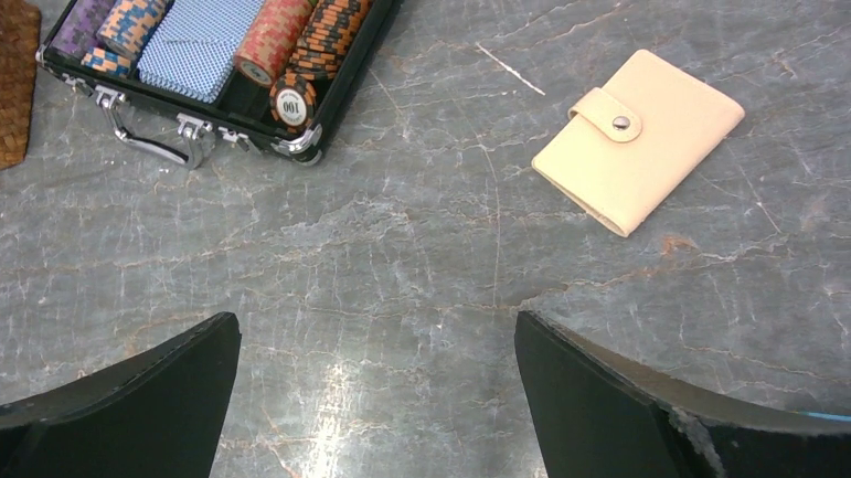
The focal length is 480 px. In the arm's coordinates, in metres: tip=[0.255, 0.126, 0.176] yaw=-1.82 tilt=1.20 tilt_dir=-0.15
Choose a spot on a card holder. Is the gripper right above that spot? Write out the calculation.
Card holder: at (650, 121)
Going straight down, the gripper lands at: (444, 369)
Error right in the picture: about 0.137 m
Error up in the picture: about 0.146 m
Picture right, in the arm's axes = (cos(yaw), sin(yaw)) = (cos(-1.82), sin(-1.82)) = (-0.247, -0.969)
Picture up, in the arm's axes = (-sin(yaw), cos(yaw)) = (0.969, -0.247)
Move = error right * picture right + error up * picture up = 0.137 * (-0.247, -0.969) + 0.146 * (0.969, -0.247) = (0.108, -0.169) m
Goal = tip + move = (0.255, 0.126) + (0.108, -0.169) = (0.363, -0.043) m
Length of the move = sqrt(0.108^2 + (-0.169)^2) = 0.201 m
Lined up (within 0.02 m)? 0.201 >= 0.02, so no
